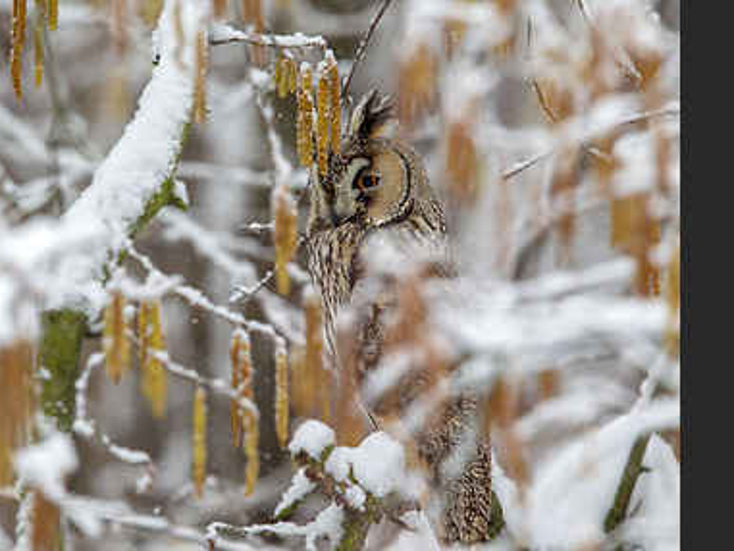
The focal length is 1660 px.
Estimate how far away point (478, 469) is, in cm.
137.3
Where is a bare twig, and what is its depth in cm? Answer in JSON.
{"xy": [588, 137], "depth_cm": 110.4}
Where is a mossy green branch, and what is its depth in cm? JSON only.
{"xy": [74, 320], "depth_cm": 120.0}
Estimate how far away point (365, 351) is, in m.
1.258
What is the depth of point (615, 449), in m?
1.248
